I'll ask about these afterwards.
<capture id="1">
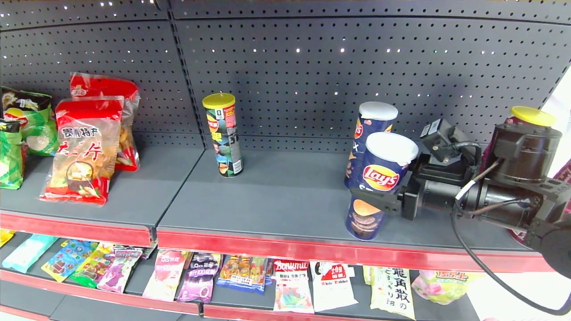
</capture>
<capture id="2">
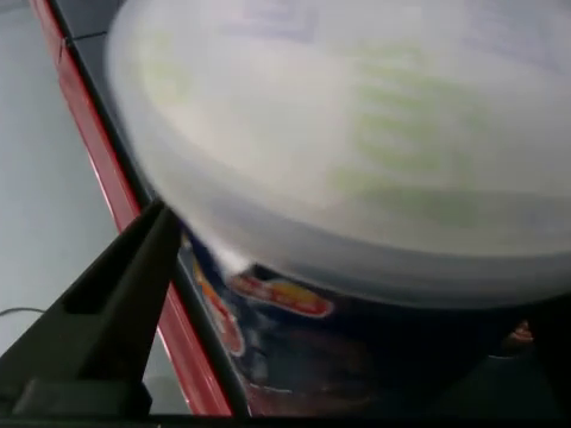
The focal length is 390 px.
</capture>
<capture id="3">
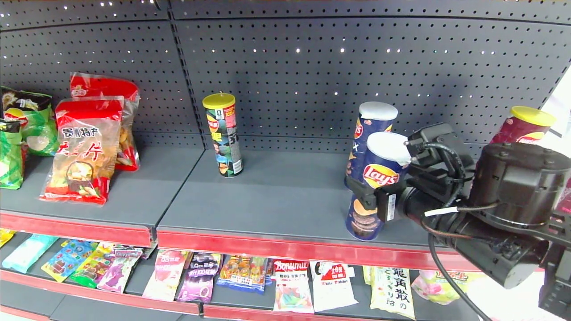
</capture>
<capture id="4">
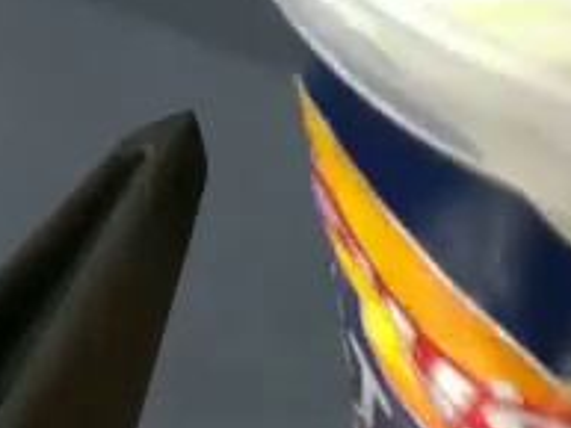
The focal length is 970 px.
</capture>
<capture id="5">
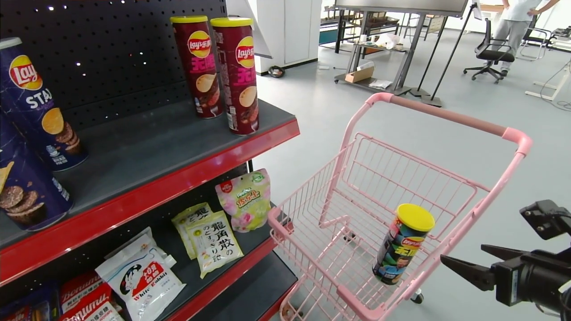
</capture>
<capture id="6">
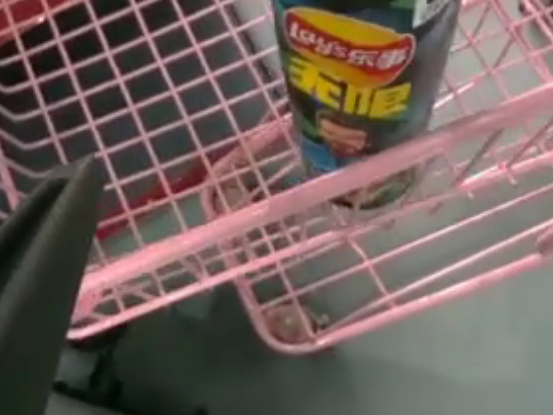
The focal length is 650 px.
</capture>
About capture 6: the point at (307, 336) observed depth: 85.1 centimetres
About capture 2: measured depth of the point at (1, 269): 121.4 centimetres
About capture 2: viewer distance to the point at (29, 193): 133.8 centimetres
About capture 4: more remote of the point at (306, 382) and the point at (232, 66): the point at (232, 66)
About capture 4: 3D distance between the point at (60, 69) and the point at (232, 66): 5.4 centimetres
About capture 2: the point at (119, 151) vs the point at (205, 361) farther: the point at (119, 151)
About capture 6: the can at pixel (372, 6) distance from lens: 18.5 centimetres
